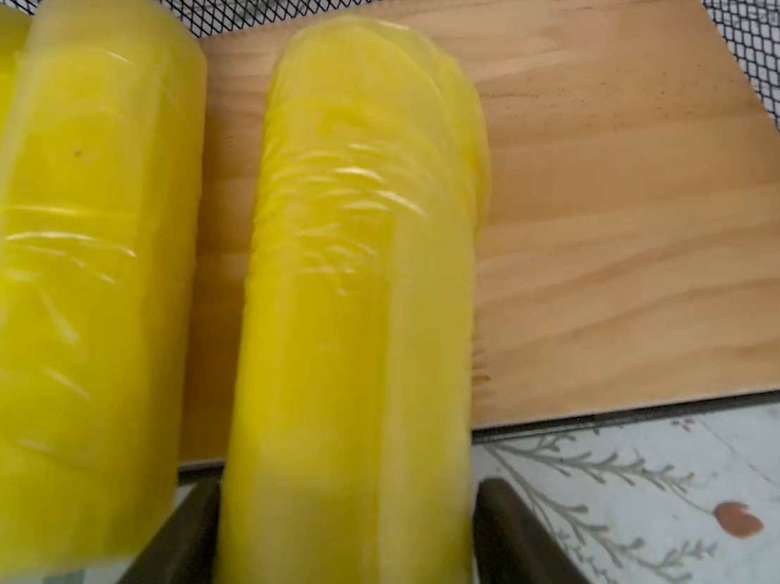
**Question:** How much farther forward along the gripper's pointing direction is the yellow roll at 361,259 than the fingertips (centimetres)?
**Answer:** 1.3 centimetres.

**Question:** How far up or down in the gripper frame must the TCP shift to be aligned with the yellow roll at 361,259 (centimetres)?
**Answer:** Up 4.6 centimetres.

